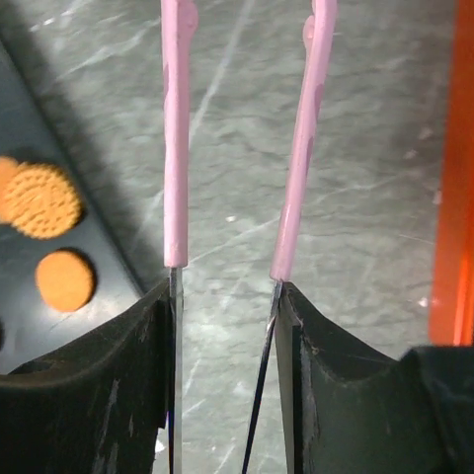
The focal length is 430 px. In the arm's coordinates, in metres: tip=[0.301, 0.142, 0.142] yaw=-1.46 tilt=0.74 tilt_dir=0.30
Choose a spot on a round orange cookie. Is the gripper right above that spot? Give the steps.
Round orange cookie: pixel (64, 278)
Spot straight below the gripper: (273, 234)
Gap right in the picture ~ -0.144 m
Gap up in the picture ~ -0.033 m
Picture right, in the arm's axes = (cos(yaw), sin(yaw)) = (cos(-1.46), sin(-1.46)) = (0.111, -0.994)
Picture up, in the arm's axes = (-sin(yaw), cos(yaw)) = (0.994, 0.111)
Move = gap right * picture right + gap up * picture up = -0.144 * (0.111, -0.994) + (-0.033) * (0.994, 0.111) = (-0.049, 0.139) m
Target = tip + move = (0.301, 0.142) + (-0.049, 0.139) = (0.252, 0.281) m
Distance to move = sqrt((-0.049)**2 + 0.139**2) = 0.147 m
Lined up (within 0.02 m)? 0.147 >= 0.02, so no
